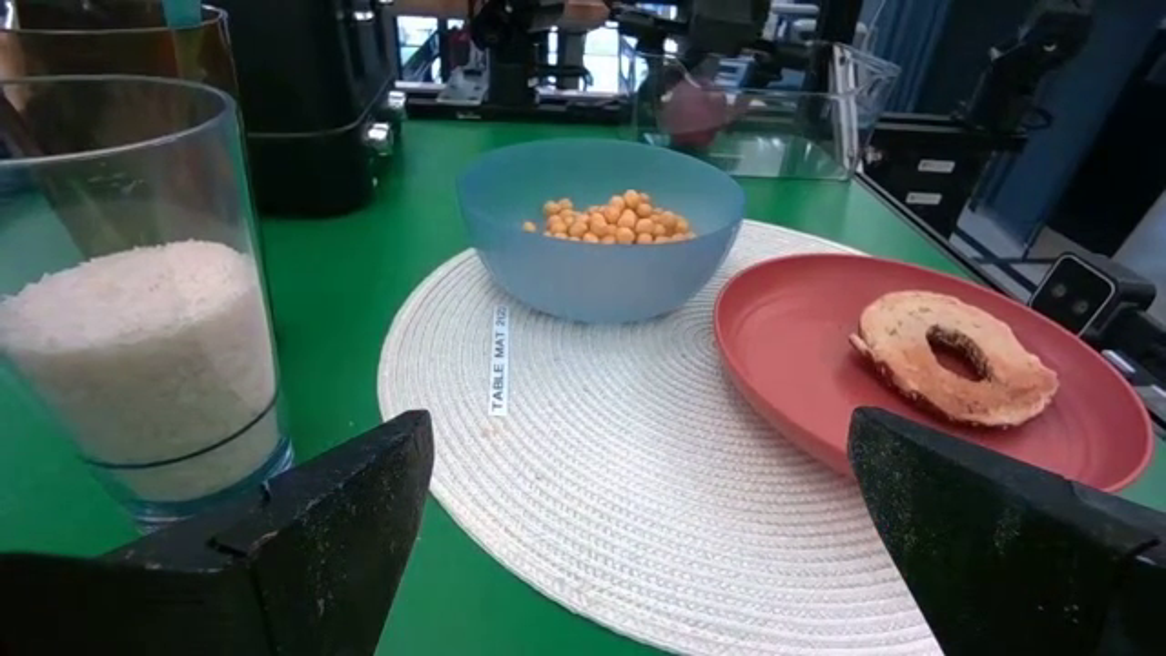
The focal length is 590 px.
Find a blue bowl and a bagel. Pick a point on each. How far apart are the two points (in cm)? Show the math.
Blue bowl: at (596, 283), depth ≈ 30.8 cm
Bagel: at (913, 321), depth ≈ 32.4 cm
Difference in the image plane ≈ 17.7 cm
Depth difference = 32.4 - 30.8 = 1.6 cm
Straight-line distance = sqrt(difference in the image plane^2 + depth difference^2) = sqrt(17.7^2 + 1.6^2) = 17.8 cm
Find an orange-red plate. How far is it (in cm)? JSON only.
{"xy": [795, 299], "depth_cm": 36.4}
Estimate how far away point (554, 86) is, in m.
0.75
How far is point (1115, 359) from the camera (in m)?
0.34
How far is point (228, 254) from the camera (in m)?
0.18
